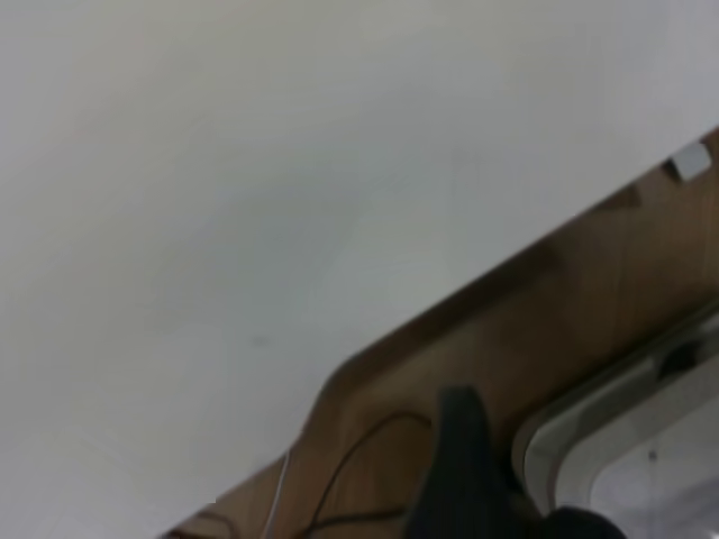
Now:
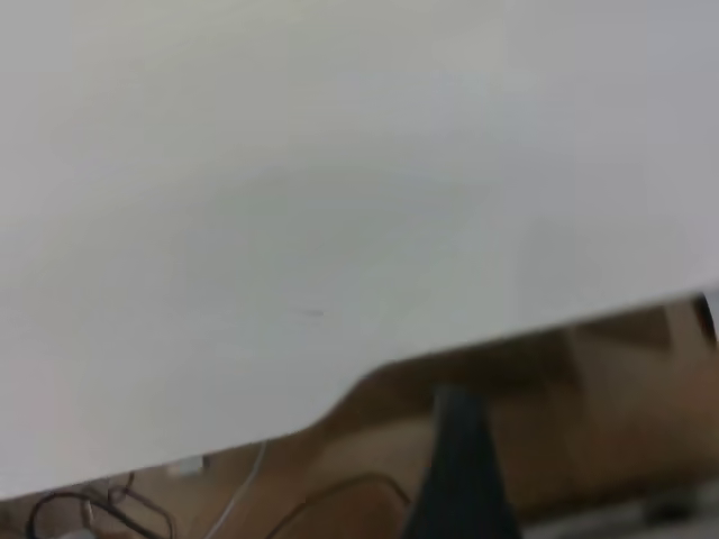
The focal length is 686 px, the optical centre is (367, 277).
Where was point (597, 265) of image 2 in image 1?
[488, 213]
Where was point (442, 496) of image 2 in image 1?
on the gripper
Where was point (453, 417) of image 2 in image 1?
on the gripper
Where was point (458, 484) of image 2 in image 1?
on the gripper
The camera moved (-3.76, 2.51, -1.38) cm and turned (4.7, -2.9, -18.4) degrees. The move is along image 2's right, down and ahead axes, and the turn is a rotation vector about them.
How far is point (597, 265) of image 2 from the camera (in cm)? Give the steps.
In image 1: (488, 213)
Lens distortion: small
Without the rotation = (488, 213) rotated by (-4.7, 2.9, 18.4) degrees = (529, 315)
Shift in x = 529 − 597 = -68 px
Pixels from centre = 529 − 367 = 162 px
Depth = (focal length × move right − pixels from centre × move ahead) / shift = (686 × (-3.76) − 162 × (-1.38)) / (-68) = (-2579.36 − (-223.56)) / (-68) = -2355.8 / (-68) = 34.6 cm
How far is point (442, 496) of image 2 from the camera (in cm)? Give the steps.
In image 1: it moves with the camera, so can't triangulate
Depth by eye ≈ 9.1 cm
